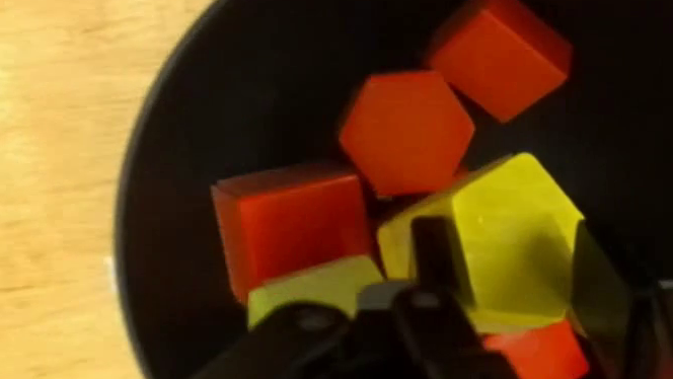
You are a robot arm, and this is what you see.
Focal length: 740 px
Prompt: Quick check: width of the red cube at column 501, row 62 (millimeters)? Answer in a sentence.
Response: The red cube at column 501, row 62 is approximately 35 millimeters in width.

Prompt: So how far away from us is the red hexagon at column 407, row 133 in this picture (millimeters)? Answer in a sentence.
Response: The red hexagon at column 407, row 133 has a depth from the camera of 211 millimeters.

Prompt: For the yellow block at column 522, row 228 and the red box at column 306, row 228, whose distance to the camera is larger? Answer in a sentence.
Response: Between the yellow block at column 522, row 228 and the red box at column 306, row 228, the more distant from the lens is the red box.

Prompt: Between the red hexagon at column 407, row 133 and the red box at column 306, row 228, what's the distance (millimeters)? Reply in plain English.
Response: Straight-line distance, the red hexagon at column 407, row 133 to the red box at column 306, row 228: 40 millimeters.

